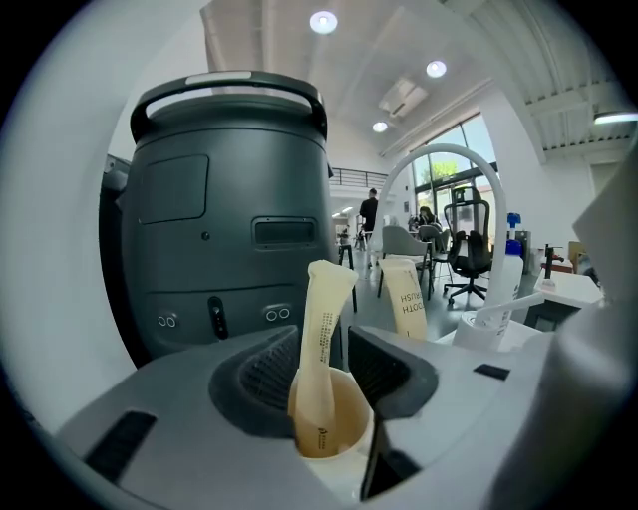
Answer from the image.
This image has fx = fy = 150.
Operator: Estimate how far from the lens pixel (x=382, y=338) is.
Robot: 7.4cm
Operator: Say how far pixel (x=234, y=321) is from the cream toothbrush packet at (x=324, y=334).
Robot: 23.0cm
Operator: Does pixel (x=324, y=189) lie beyond 60cm of the camera?
Robot: no
Operator: From where this photo was taken, how far away is the cream toothbrush packet at (x=324, y=334)?
Robot: 10.8cm
